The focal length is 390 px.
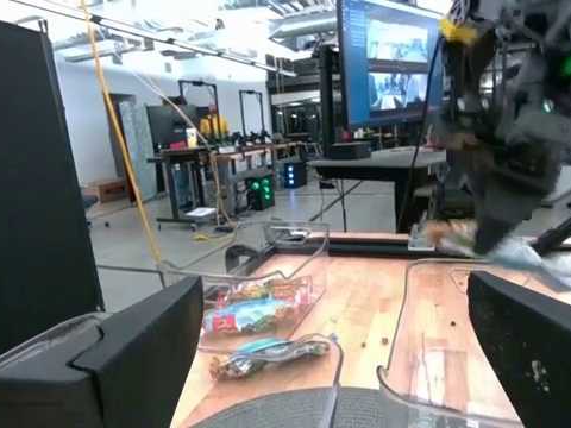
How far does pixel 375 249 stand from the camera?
77.0 cm

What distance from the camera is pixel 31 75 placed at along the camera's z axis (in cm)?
202.6

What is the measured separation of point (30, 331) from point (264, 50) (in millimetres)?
4199

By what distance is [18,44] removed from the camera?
6.479ft

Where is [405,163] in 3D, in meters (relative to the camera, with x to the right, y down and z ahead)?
(0.357, -0.150, 1.139)

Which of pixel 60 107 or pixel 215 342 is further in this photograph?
pixel 60 107

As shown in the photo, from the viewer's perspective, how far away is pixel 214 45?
496.3cm

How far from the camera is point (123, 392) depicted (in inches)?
2.67

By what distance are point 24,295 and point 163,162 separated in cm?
204.3

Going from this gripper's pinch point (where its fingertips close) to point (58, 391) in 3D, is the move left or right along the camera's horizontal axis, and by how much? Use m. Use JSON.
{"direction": "left", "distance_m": 0.045}

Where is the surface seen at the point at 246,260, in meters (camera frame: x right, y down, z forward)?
(-0.077, 0.094, 0.776)

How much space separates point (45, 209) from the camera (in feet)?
6.872

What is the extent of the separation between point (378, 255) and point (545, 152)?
0.483 metres

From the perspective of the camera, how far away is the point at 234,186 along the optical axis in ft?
14.360

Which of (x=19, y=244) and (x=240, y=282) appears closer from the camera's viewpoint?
(x=240, y=282)

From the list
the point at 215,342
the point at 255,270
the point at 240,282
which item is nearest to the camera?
the point at 215,342

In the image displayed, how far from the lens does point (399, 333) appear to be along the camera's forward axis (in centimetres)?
46.2

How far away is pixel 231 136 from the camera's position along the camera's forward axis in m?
4.648

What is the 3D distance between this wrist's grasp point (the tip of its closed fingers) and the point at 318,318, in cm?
45.2

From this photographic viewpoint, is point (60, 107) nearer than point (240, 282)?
No

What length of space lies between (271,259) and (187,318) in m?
0.722

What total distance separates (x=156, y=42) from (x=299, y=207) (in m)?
2.780

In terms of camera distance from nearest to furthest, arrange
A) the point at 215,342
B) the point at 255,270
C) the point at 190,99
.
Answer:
1. the point at 215,342
2. the point at 255,270
3. the point at 190,99

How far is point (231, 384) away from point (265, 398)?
47 mm

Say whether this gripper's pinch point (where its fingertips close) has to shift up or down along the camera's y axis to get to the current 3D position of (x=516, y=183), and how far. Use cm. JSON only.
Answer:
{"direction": "up", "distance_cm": 4.6}

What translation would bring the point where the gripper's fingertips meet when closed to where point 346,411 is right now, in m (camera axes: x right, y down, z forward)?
(0.044, 0.164, 0.243)

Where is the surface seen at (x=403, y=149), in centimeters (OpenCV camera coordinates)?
(45.8, -25.0, 147.7)
